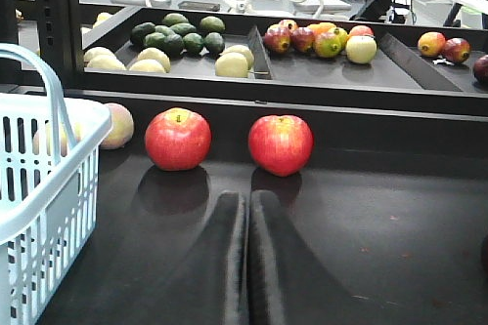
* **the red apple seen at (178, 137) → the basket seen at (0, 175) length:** 9.0 inches.
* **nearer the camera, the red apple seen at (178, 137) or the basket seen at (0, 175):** The basket.
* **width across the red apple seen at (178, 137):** 3.8 inches.
